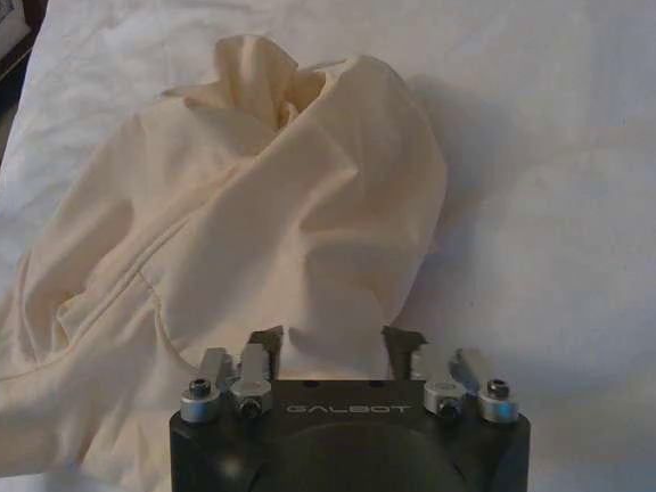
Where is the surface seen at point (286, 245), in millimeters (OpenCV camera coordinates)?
(-22, 0, 235)

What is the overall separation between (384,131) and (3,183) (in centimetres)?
69.5

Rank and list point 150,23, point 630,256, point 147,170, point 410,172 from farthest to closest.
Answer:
point 150,23 → point 147,170 → point 410,172 → point 630,256

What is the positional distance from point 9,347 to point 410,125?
0.338 metres

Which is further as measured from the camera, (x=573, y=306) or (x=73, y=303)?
(x=73, y=303)

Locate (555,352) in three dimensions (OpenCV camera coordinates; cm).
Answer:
(11.2, 5.2, 22.4)

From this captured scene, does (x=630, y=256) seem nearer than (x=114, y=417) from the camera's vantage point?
Yes

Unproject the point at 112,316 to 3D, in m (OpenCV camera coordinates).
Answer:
(-0.142, 0.046, 0.289)

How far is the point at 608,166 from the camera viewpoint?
24.4 centimetres

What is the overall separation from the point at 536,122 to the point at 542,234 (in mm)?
74

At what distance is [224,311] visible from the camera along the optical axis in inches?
10.07

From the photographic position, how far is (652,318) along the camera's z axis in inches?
8.28

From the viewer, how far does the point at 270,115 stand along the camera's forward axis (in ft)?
1.012

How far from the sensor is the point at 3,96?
3.117 meters

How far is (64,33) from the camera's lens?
843 mm

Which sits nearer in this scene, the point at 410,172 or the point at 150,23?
the point at 410,172

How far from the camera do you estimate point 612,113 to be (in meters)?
0.254

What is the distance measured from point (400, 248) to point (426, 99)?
14.1 centimetres

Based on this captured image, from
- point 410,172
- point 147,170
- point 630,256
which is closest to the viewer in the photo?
point 630,256

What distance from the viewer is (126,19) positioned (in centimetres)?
66.0

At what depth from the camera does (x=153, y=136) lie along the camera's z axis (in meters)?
0.297

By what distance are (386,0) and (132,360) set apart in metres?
0.360

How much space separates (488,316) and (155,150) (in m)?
0.236
